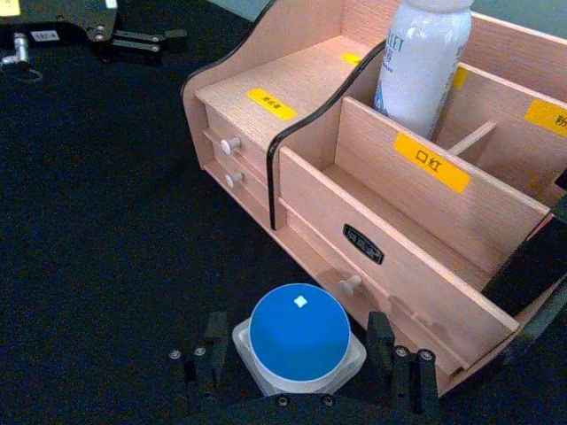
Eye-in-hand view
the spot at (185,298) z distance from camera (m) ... 0.25
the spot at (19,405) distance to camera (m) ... 0.21
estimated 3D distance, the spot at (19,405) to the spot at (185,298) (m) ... 0.11
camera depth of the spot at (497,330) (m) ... 0.15
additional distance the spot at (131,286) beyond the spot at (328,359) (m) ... 0.09
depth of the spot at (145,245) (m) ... 0.28
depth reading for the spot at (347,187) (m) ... 0.26
